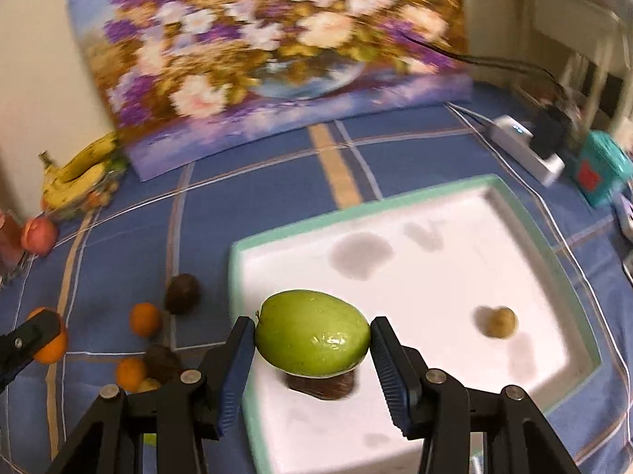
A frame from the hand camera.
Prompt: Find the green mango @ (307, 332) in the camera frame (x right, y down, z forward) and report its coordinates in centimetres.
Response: (-0.1, 3.1, 10.3)

